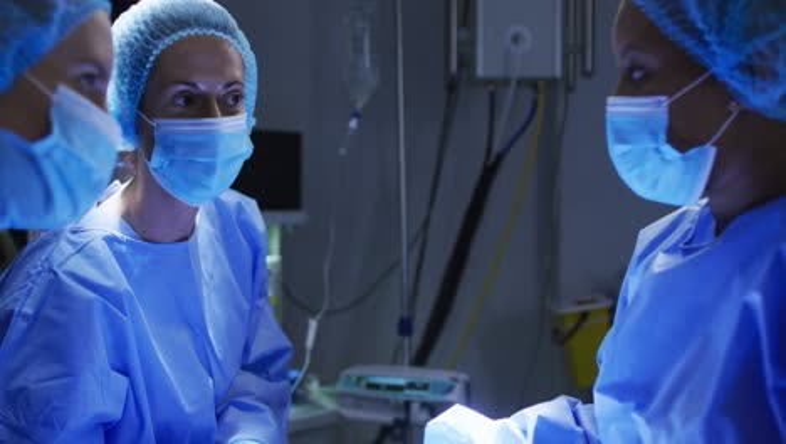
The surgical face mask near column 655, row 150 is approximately 15 centimetres in width.
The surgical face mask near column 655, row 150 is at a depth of 121 centimetres.
